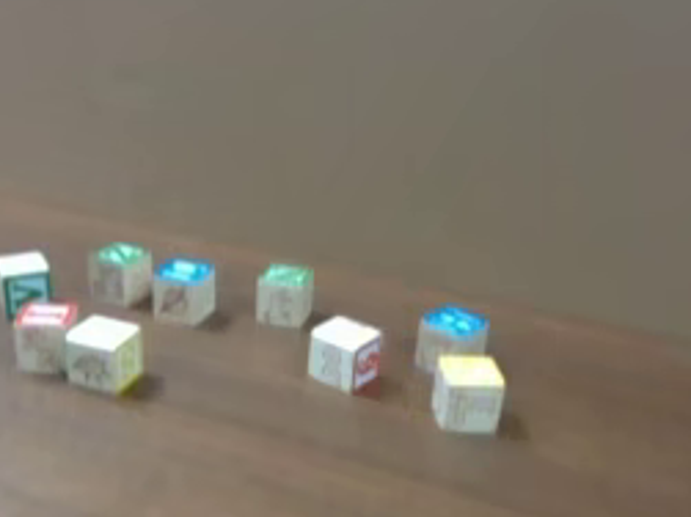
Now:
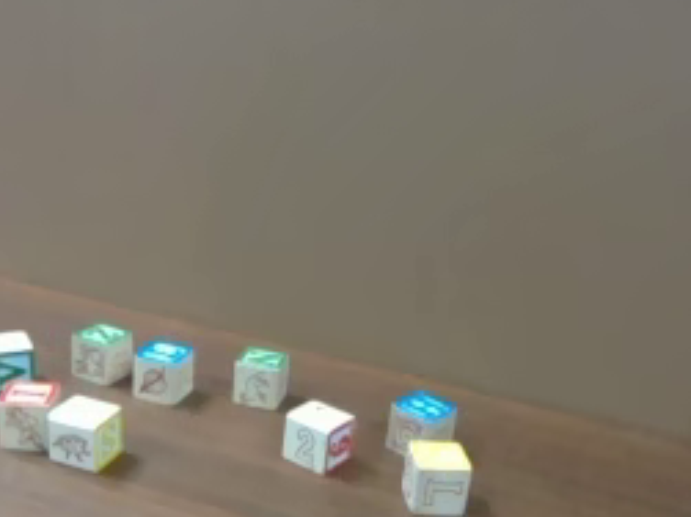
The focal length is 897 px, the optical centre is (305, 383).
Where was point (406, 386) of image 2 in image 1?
[435, 300]
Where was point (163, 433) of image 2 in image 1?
[185, 353]
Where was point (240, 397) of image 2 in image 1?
[264, 315]
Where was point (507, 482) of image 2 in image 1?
[541, 398]
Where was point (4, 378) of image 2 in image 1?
[20, 300]
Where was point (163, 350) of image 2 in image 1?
[183, 269]
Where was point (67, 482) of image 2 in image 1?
[87, 405]
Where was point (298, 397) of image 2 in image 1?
[323, 314]
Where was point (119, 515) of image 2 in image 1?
[141, 438]
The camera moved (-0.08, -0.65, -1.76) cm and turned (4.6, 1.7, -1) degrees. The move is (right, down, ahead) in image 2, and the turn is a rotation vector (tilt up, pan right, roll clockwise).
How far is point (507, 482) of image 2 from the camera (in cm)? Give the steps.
Same point in image 1: (541, 398)
Lens distortion: small
Corrected for the turn = (541, 398) rotated by (-4.6, -1.7, 1) degrees = (513, 474)
Shift in y = 474 - 482 = -8 px, too small to triangulate
Depth ~ 52.8 cm
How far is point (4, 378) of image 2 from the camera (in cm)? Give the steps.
Same point in image 1: (20, 300)
Lens distortion: small
Corrected for the turn = (20, 300) rotated by (-4.6, -1.7, 1) degrees = (-7, 367)
Shift in x = -7 - 4 = -11 px
Pixels from centre = -7 - 305 = -312 px
Depth = (focal length * move right - pixels from centre * move ahead) / shift = (897 * (-0.08) - (-312) * (-1.76)) / (-11) = (-71.76 - 549.12) / (-11) = -620.88 / (-11) = 56.4 cm
